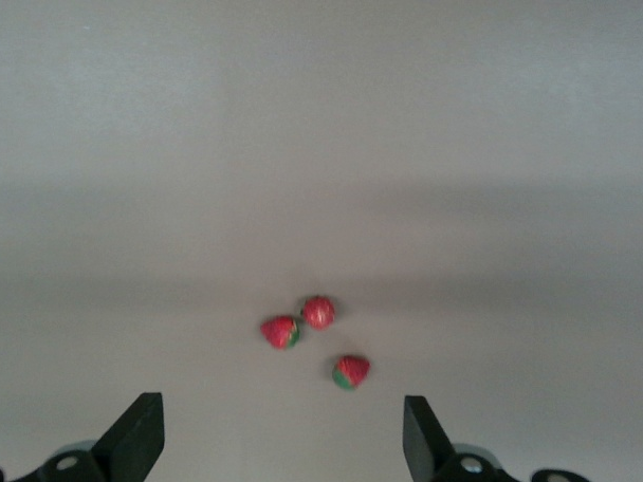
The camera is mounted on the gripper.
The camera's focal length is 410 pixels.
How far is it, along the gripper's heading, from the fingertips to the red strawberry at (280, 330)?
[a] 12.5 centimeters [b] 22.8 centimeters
b
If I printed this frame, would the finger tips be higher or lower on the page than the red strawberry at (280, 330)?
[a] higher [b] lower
b
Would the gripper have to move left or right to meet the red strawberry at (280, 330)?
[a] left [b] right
a
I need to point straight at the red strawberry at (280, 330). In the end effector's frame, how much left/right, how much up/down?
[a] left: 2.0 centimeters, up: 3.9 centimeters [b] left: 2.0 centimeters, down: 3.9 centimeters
b
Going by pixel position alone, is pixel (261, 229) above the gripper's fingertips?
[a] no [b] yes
b
